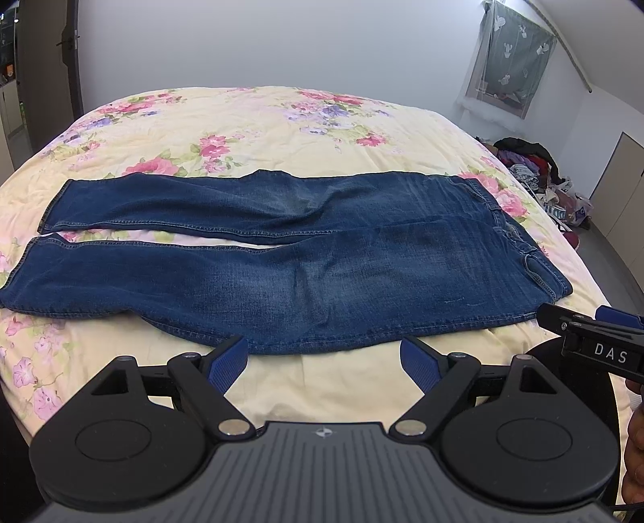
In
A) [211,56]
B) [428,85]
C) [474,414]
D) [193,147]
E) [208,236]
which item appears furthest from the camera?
[428,85]

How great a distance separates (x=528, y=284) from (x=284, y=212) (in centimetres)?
44.9

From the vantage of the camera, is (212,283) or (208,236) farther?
(208,236)

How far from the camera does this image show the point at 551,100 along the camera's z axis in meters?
2.101

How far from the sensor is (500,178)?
0.758 metres

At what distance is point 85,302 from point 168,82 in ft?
7.196

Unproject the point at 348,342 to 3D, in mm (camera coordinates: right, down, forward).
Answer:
(28, 81, 332)

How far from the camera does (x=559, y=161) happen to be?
2.539 meters

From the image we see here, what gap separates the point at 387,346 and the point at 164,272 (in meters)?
0.298

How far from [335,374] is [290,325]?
3.03 inches

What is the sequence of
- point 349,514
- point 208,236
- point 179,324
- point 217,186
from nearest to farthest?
1. point 349,514
2. point 179,324
3. point 208,236
4. point 217,186

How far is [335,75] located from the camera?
75.46 inches

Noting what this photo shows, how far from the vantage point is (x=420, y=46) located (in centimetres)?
179.5

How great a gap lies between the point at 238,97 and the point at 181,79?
133.0cm

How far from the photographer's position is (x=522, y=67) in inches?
74.69

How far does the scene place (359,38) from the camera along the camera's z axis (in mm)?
1717

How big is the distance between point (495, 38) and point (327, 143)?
247.7 cm

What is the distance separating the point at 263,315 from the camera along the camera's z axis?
13.59 inches

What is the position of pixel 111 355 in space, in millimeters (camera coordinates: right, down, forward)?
(-245, 98, 275)

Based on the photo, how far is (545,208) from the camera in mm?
2061

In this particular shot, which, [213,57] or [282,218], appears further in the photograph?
[213,57]

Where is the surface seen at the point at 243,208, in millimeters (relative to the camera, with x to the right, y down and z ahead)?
(-126, -96, 455)

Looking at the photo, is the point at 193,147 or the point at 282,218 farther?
the point at 193,147
